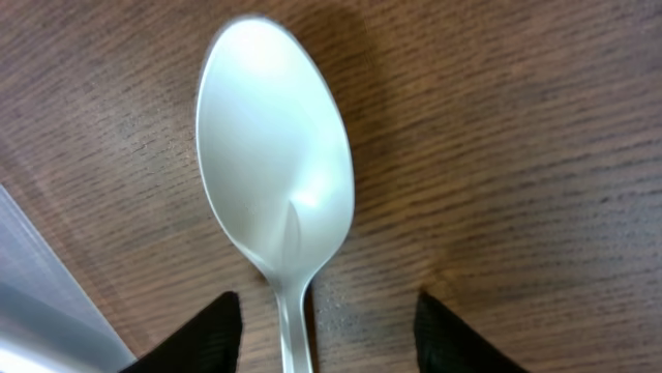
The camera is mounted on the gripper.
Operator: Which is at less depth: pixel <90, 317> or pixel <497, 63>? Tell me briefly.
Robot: Should be pixel <497, 63>.
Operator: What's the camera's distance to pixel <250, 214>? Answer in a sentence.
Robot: It's 8.8 cm away.
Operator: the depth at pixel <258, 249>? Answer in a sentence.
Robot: It's 9.1 cm away.
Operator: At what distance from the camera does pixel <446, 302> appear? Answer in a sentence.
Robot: Pixel <446, 302> sits about 9.5 cm away.
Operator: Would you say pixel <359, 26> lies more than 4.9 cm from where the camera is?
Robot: yes
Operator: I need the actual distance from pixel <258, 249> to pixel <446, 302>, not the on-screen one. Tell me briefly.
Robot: Close to 5.5 cm.
